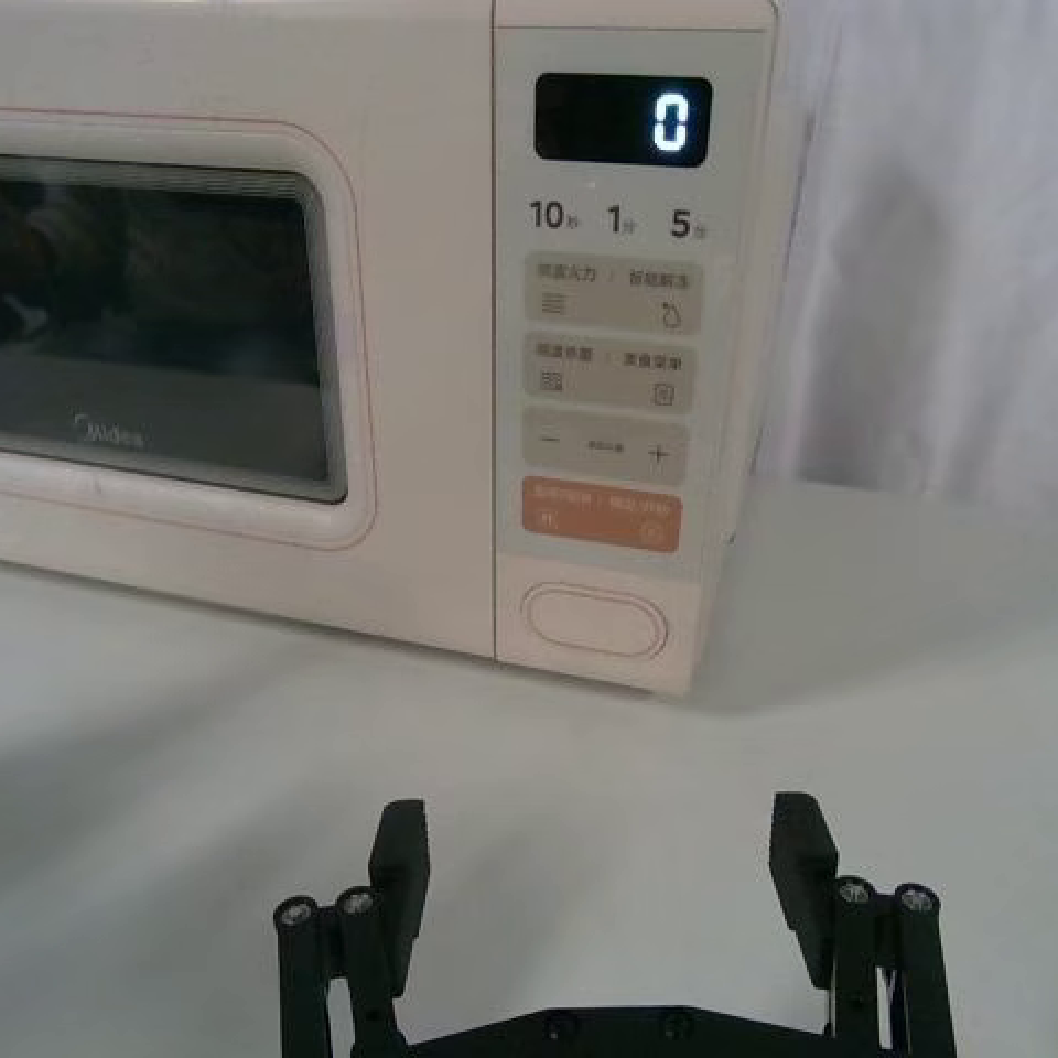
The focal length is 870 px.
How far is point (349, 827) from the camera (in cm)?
29.8
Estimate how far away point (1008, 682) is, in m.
0.382
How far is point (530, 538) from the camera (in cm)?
33.1
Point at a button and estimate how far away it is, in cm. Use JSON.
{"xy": [587, 618], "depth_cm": 34.0}
